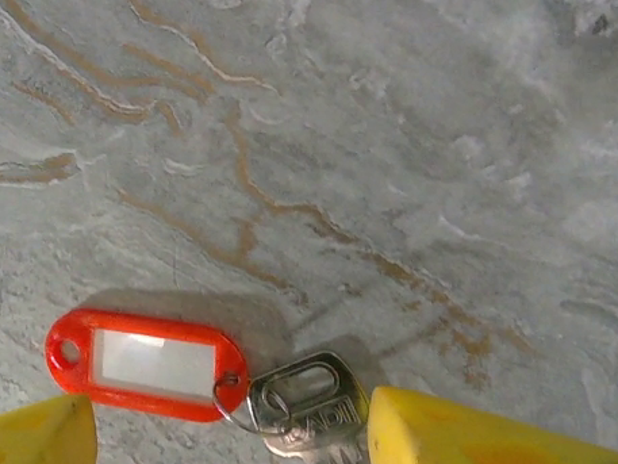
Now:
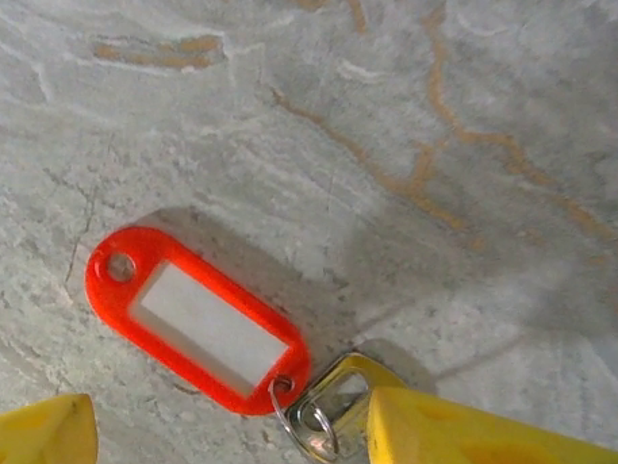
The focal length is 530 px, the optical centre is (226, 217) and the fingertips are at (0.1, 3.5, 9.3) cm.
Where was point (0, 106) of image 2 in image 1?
out of view
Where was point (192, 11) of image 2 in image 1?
[50, 136]
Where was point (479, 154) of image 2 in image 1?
[291, 223]
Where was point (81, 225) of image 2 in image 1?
out of view
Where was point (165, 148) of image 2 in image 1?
[46, 244]
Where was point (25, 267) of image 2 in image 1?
out of view
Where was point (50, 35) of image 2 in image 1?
out of view
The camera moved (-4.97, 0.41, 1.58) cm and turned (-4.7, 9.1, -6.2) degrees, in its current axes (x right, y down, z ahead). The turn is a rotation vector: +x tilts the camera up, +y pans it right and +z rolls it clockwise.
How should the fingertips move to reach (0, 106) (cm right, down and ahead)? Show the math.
Match in image 1: out of view, so can't triangulate
Estimated depth ≈ 10.0 cm
Right of the camera = (x - centre x) × depth / focal length = (0 - 226) × 10.0 / 530 = -4.3 cm
Down from the camera = (y - centre y) × depth / focal length = (106 - 217) × 10.0 / 530 = -2.1 cm
Offset = (right, down, depth) - fingertips = (-4.3, -2.1, 10.0) - (0.1, 3.5, 9.3) = (-4.4, -5.6, 0.7) cm
Between the fingers? no
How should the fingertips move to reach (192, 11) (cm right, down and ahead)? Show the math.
Match in image 1: (50, 136)
Lens distortion: small
Corrected for the turn = (50, 136) rotated by (4.7, -9.1, 6.2) degrees = (-40, 58)
Disparity in x = -40 - 192 = -232 px
Pixels from centre = -40 - 226 = -266 px
Depth = (focal length × move right - pixels from centre × move ahead) / disparity = (530 × (-4.97) - (-266) × 1.58) / (-232) = (-2634.1 - (-420.28)) / (-232) = -2213.82 / (-232) = 9.5 cm
Right of the camera = (x - centre x) × depth / focal length = (192 - 226) × 9.5 / 530 = -0.6 cm
Down from the camera = (y - centre y) × depth / focal length = (11 - 217) × 9.5 / 530 = -3.7 cm
Offset = (right, down, depth) - fingertips = (-0.6, -3.7, 9.5) - (0.1, 3.5, 9.3) = (-0.7, -7.2, 0.2) cm
Between the fingers? no
